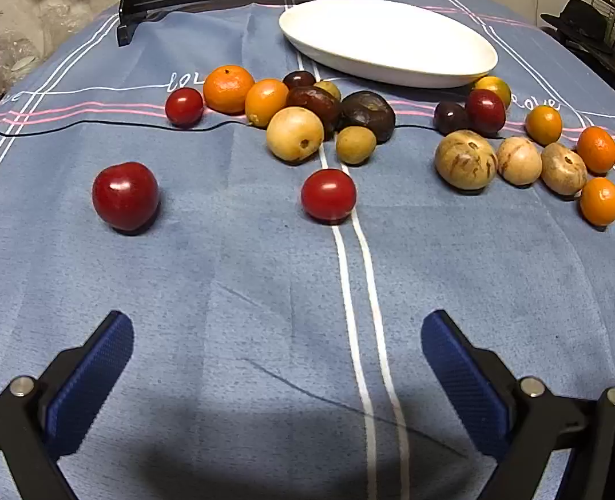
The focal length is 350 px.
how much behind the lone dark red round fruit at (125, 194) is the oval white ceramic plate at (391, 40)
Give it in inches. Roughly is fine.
approx. 8 in

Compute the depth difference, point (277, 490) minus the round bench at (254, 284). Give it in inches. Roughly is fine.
approx. -2 in

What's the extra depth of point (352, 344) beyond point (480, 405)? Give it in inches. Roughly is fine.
approx. 3 in

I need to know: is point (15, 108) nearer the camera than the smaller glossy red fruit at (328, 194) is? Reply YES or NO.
NO

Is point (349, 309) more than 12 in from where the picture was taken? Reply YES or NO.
NO

